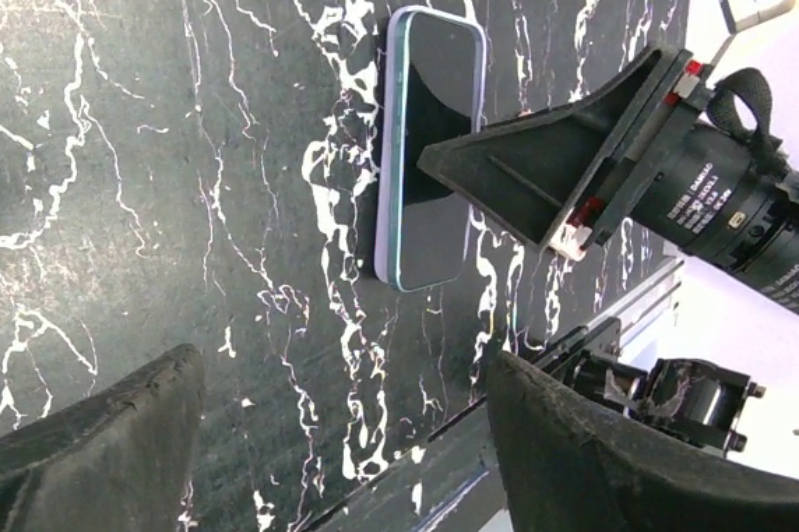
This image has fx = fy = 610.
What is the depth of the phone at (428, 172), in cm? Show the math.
Actual span ≈ 15.8 cm
Endpoints: (422, 288), (438, 12)
Span in the image = √((438 - 422)² + (288 - 12)²) = 276 px
Distance from the camera = focal length × actual span / span in the image = 610 × 15.8 / 276 = 34.9 cm
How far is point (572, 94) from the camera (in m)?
0.47
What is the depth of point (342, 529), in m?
0.38
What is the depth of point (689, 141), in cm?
26.4
